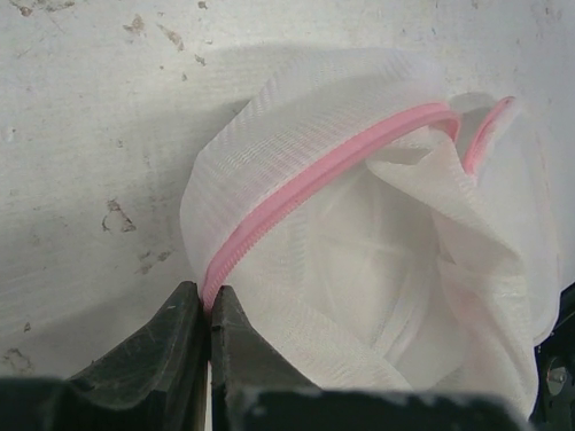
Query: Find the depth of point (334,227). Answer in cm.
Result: Around 24.8 cm.
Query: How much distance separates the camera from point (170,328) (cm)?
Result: Its depth is about 10.1 cm.
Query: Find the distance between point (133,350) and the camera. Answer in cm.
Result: It's about 8.8 cm away.
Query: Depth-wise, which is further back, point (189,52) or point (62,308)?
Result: Point (189,52), I'd say.
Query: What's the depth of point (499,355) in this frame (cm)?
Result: Its depth is about 23.0 cm.
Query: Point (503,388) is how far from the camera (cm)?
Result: I'd estimate 23.1 cm.
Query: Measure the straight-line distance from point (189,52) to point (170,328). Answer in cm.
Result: 13.4 cm or so.
